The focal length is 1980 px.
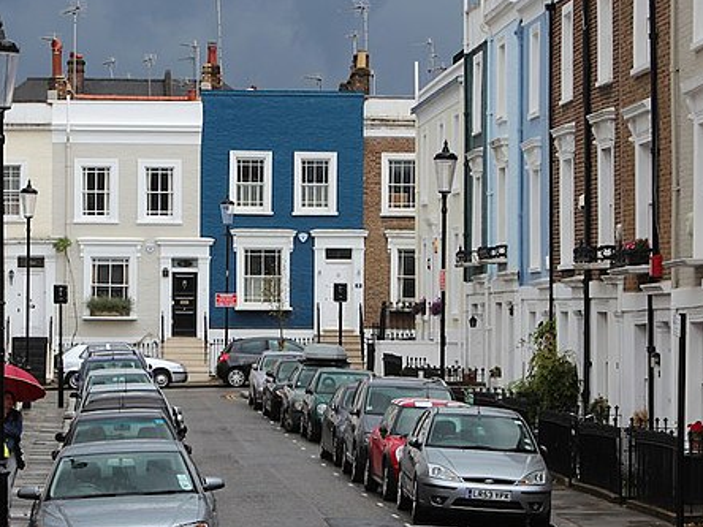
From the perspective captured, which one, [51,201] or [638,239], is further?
[51,201]

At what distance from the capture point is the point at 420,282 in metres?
64.5

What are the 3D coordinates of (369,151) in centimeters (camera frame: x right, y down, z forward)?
(66, -408, 7201)

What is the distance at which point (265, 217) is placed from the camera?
233 ft

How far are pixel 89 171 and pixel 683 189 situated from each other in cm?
3960

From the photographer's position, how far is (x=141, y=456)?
20.8 m

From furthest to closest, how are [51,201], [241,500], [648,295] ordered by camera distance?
[51,201] → [648,295] → [241,500]

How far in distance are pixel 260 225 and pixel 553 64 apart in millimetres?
28148

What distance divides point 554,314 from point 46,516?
82.3ft

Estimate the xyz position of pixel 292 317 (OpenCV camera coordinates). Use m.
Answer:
(-2.12, 1.93, 70.77)

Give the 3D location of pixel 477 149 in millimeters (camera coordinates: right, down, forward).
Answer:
(3365, -3051, 53190)

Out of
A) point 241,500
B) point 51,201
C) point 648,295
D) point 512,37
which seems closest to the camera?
point 241,500

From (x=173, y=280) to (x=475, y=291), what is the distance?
19210 mm

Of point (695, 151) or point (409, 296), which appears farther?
point (409, 296)

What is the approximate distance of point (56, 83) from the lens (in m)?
74.7

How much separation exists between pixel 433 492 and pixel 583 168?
16.4 meters

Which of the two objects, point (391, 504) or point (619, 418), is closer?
point (391, 504)

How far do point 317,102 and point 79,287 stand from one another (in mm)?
10818

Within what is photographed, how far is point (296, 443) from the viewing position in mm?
42455

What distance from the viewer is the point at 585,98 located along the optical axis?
4099 cm

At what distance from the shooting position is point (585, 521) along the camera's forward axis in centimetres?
2757

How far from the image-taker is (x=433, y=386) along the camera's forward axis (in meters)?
36.2

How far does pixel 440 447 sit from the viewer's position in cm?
2740
